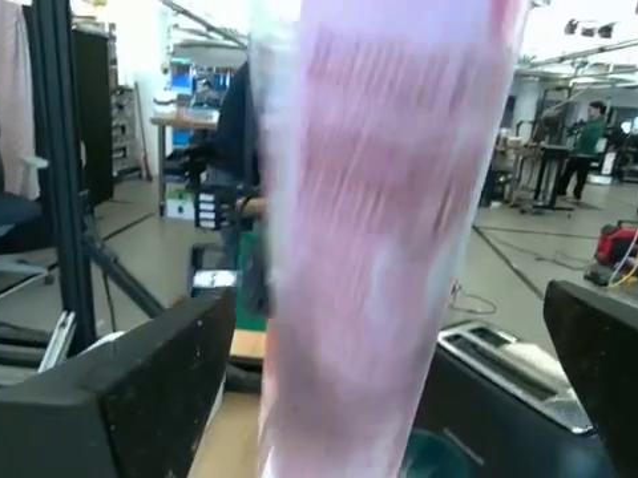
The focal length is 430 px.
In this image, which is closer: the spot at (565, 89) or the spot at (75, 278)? spot at (75, 278)
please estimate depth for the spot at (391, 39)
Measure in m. 0.07
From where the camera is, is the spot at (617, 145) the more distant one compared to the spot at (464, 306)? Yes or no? Yes.
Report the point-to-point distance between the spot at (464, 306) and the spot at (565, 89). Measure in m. 3.15
